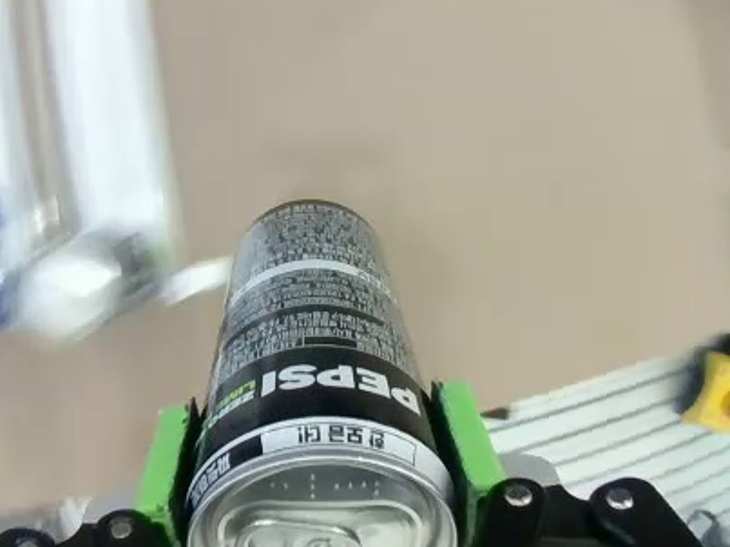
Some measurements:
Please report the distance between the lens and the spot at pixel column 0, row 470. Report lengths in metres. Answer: 0.481 metres
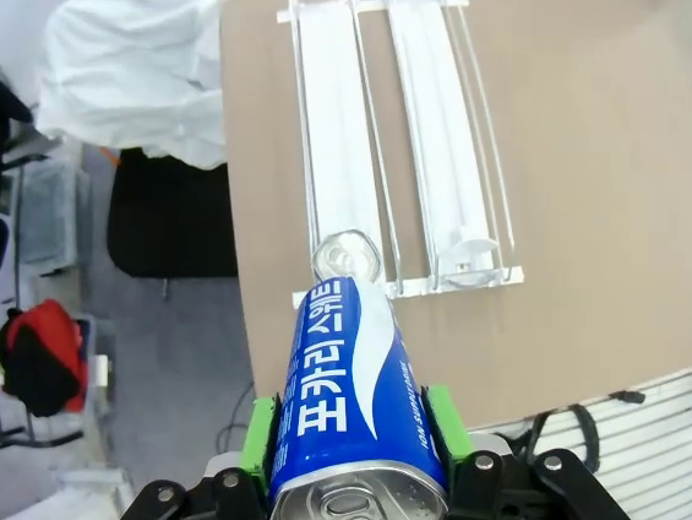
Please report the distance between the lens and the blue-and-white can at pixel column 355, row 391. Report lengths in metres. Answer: 0.118 metres
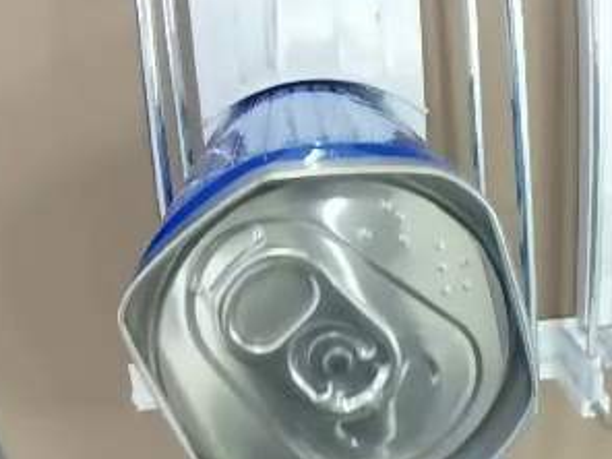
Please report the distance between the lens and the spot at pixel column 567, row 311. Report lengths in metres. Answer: 0.240 metres
